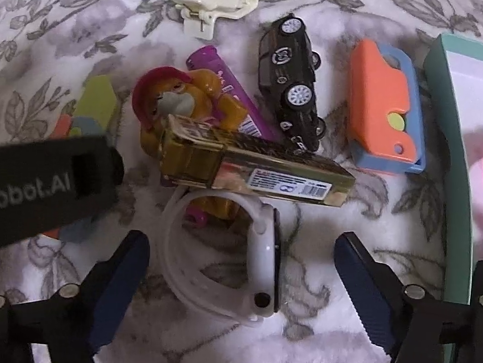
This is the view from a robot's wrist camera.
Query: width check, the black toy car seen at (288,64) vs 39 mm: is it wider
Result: No.
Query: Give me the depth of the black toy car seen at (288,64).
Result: 122 mm.
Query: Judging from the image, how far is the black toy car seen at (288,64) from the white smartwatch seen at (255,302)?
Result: 100 mm.
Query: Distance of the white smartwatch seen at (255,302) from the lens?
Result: 88 mm.
